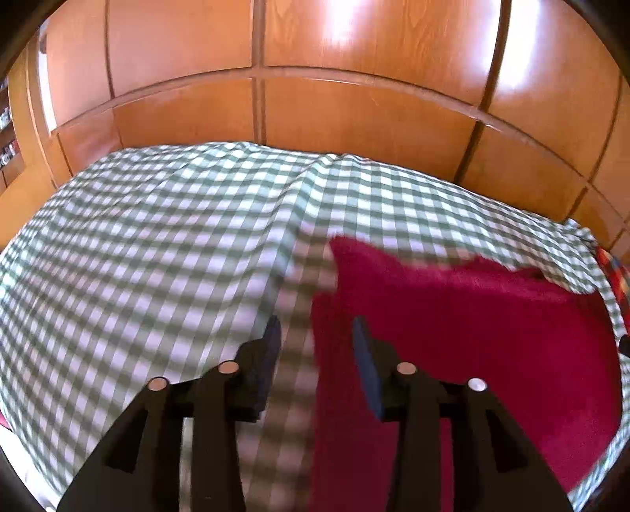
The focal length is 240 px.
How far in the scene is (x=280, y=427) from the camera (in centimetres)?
12.9

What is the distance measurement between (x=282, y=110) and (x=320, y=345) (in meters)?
0.384

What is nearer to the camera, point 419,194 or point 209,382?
point 209,382

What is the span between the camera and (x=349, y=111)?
0.350m

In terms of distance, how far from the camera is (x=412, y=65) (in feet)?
0.870

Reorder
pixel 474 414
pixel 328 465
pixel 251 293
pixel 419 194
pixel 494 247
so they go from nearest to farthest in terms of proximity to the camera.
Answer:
1. pixel 474 414
2. pixel 328 465
3. pixel 251 293
4. pixel 494 247
5. pixel 419 194

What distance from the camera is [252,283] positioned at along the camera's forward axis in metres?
0.182

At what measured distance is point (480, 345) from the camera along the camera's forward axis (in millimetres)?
161

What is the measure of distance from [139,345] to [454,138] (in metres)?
0.531

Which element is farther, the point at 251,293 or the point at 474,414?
the point at 251,293

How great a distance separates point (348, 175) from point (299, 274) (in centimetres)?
17.8

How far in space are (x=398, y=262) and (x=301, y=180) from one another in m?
0.151

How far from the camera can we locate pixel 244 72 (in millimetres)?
309

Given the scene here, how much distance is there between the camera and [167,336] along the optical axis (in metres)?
0.163

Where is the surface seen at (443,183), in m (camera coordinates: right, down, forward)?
(0.213, -0.128, 0.341)

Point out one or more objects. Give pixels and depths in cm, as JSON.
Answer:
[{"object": "green-and-white checked bedsheet", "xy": [157, 244], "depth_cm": 22.7}]

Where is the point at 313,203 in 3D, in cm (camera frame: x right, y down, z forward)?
(0.0, -6.7, 27.1)

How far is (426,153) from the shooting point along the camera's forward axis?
0.379 metres
